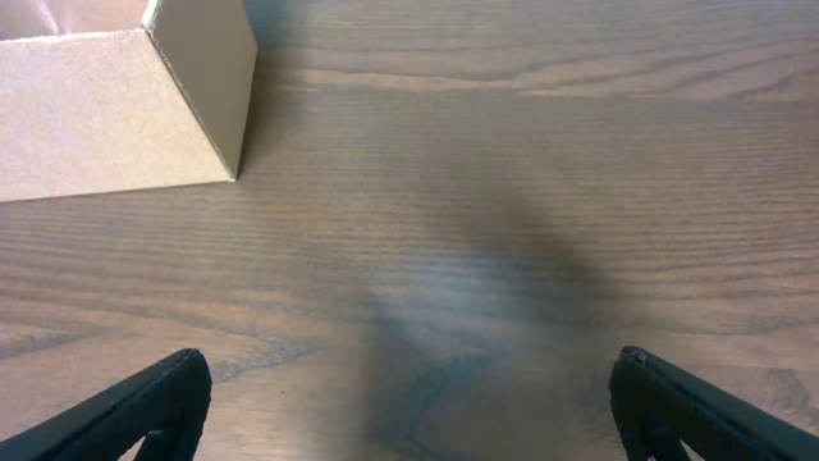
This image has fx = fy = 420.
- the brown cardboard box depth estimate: 18.8 centimeters
